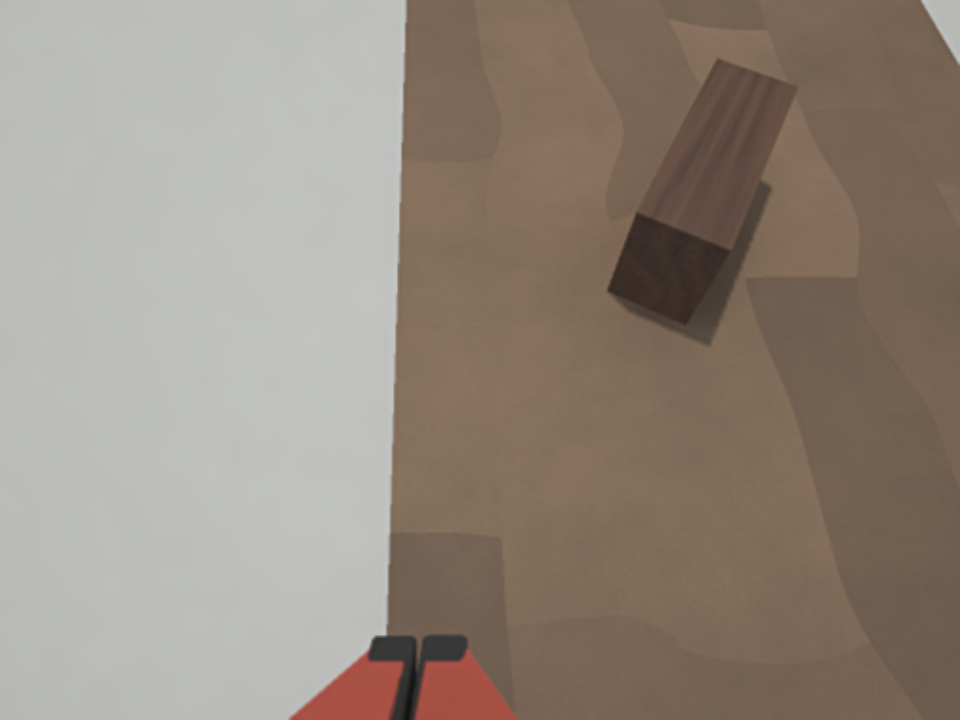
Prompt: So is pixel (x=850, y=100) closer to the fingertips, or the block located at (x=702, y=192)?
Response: The block located at (x=702, y=192).

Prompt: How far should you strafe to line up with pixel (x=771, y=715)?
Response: 7.2 cm to the right.

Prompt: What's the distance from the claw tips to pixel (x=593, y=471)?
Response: 7.5 cm.

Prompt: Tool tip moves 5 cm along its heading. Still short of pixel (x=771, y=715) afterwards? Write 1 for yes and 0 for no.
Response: 0

